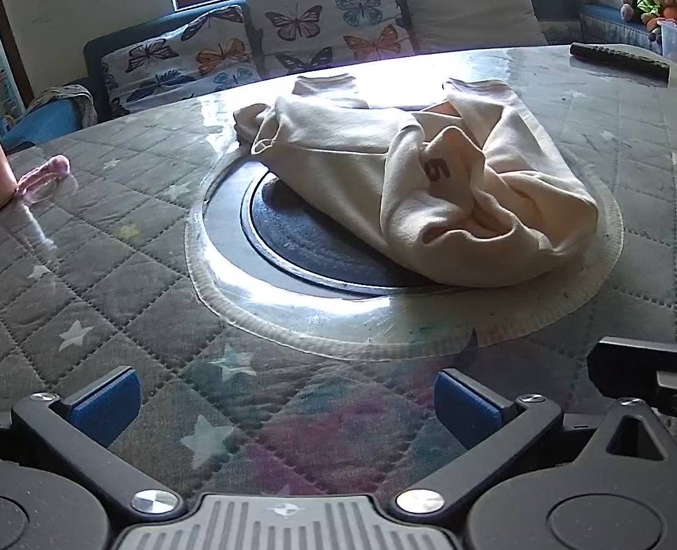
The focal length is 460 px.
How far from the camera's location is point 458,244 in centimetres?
21.1

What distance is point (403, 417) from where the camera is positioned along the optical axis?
179 millimetres

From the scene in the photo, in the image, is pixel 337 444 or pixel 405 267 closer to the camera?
pixel 337 444

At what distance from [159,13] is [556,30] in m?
1.82

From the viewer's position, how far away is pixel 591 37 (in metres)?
1.68

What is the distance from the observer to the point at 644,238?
242 mm

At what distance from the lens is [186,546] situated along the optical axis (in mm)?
49

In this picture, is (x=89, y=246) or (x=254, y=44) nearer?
(x=89, y=246)

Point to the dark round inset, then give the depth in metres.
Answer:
(284, 229), 0.292 metres

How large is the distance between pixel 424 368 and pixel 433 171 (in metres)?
0.12

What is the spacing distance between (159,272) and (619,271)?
28.0cm

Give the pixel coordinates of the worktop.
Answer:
(88, 259)

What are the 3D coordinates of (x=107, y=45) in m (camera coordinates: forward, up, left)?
(1.558, 0.976, 0.959)

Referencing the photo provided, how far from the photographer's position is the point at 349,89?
1.629ft

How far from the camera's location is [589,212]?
0.22 metres

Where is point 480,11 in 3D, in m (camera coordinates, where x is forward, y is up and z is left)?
(1.613, 1.095, -0.631)

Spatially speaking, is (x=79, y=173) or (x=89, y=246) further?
(x=79, y=173)

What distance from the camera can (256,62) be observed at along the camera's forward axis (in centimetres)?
164.1

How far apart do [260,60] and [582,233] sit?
1697 millimetres

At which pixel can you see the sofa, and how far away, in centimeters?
(315, 14), 156.5 centimeters
